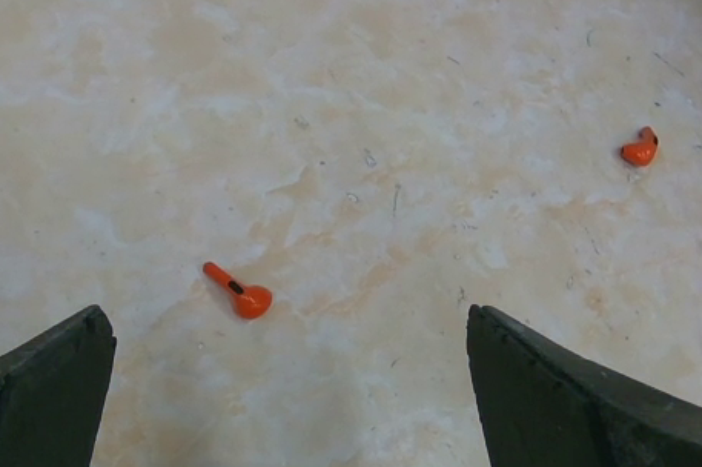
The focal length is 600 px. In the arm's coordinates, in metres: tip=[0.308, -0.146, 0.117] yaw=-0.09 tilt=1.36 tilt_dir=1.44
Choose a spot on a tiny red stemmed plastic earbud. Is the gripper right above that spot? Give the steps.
Tiny red stemmed plastic earbud: at (237, 295)
Where the gripper would land: (246, 412)
Offset right in the image ~ -0.007 m
Offset up in the image ~ 0.044 m
Image right, in the arm's axes = (cos(yaw), sin(yaw)) = (cos(-0.09), sin(-0.09)) = (0.996, -0.090)
Image up, in the arm's axes = (-sin(yaw), cos(yaw)) = (0.090, 0.996)
Move = offset right * image right + offset up * image up = -0.007 * (0.996, -0.090) + 0.044 * (0.090, 0.996) = (-0.003, 0.044) m
New position = tip + move = (0.308, -0.146) + (-0.003, 0.044) = (0.305, -0.102) m
Distance to move = sqrt((-0.003)**2 + 0.044**2) = 0.044 m
Lined up (within 0.02 m)? 0.044 >= 0.02, so no
